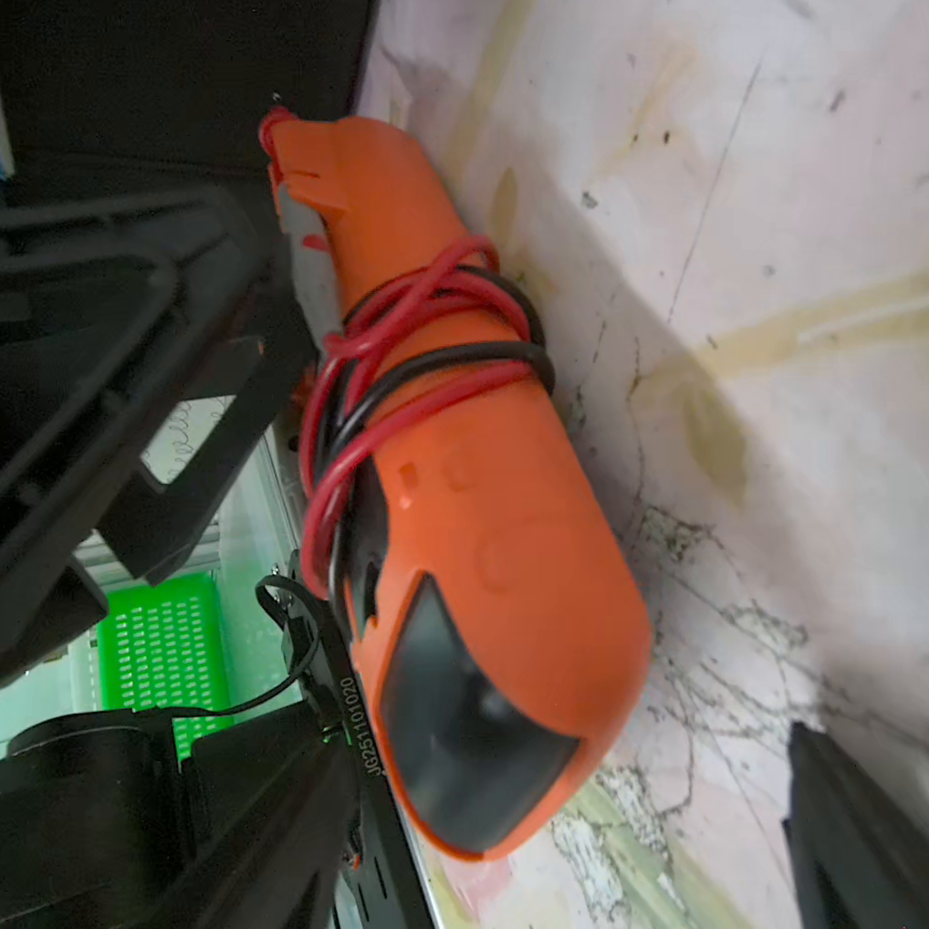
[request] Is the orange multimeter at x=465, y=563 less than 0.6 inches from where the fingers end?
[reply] no
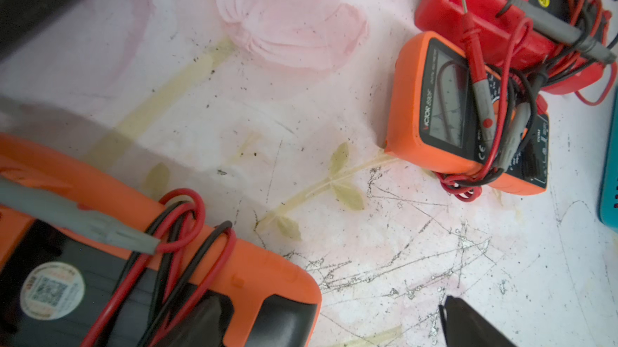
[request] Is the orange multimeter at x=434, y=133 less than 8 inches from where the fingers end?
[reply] yes
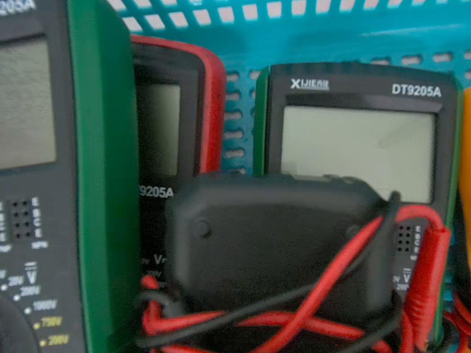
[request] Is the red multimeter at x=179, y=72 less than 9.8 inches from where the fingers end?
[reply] yes
